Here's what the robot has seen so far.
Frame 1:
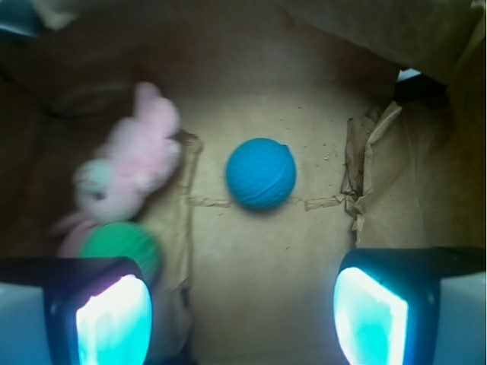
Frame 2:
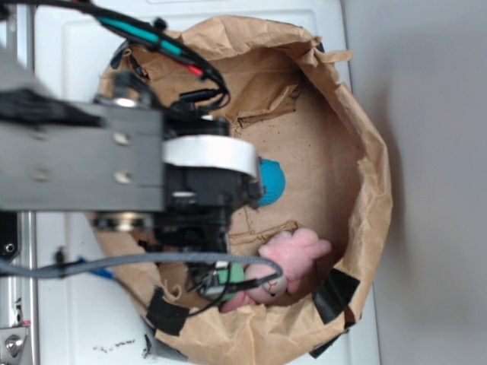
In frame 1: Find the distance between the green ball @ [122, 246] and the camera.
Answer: 12.3 cm.
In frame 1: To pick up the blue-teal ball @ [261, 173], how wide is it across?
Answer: 3.8 cm.
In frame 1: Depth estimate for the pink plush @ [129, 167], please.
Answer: 13.2 cm.
